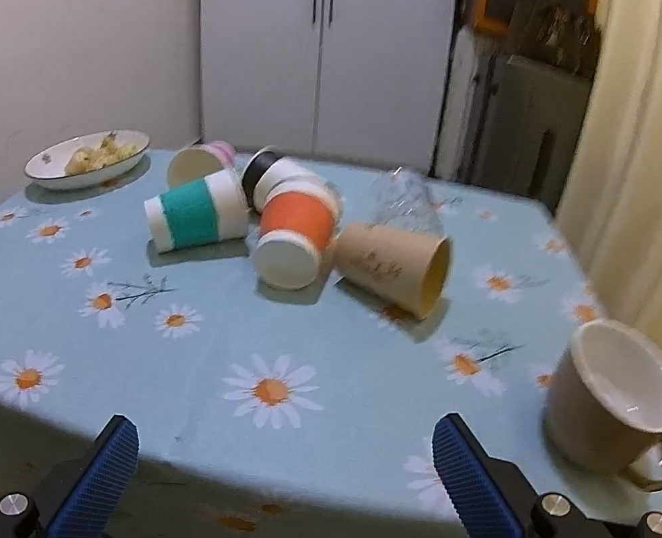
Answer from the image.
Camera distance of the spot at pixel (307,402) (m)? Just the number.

0.261

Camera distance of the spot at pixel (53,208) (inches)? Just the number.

18.0

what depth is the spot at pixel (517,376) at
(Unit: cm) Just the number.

29.9

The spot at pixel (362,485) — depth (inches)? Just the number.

8.4

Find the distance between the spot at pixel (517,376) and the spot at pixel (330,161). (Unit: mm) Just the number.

1564

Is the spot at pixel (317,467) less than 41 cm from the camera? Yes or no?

Yes.

